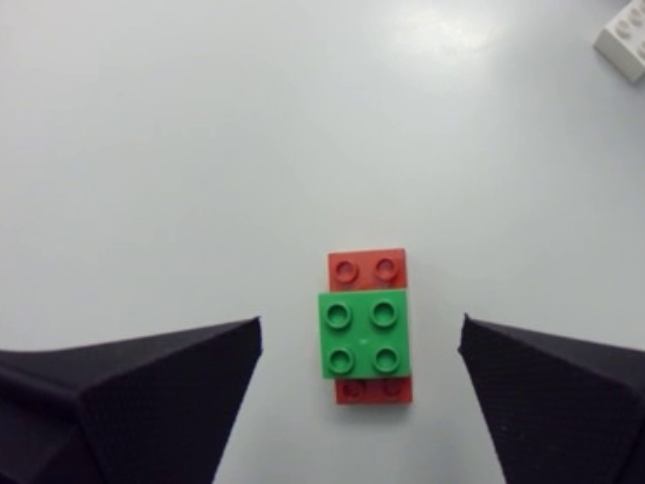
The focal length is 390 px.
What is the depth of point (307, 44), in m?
0.198
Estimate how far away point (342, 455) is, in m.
0.164
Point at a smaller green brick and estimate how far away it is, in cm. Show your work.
Position in the image: (363, 316)
Edge pixels: (321, 337), (408, 332)
Span in pixels = √((408 − 321)² + (337 − 332)²) = 87 px
Physical span ≈ 3.2 cm
Distance from the camera = focal length × physical span / span in pixels = 390 × 3.2 / 87 = 14.3 cm
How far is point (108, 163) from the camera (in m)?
0.209
